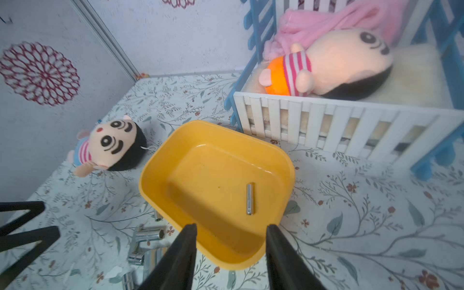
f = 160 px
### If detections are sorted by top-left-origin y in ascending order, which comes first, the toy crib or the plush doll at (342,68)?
the plush doll

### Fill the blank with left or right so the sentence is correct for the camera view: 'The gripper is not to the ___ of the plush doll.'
right

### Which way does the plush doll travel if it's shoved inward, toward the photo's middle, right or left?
left

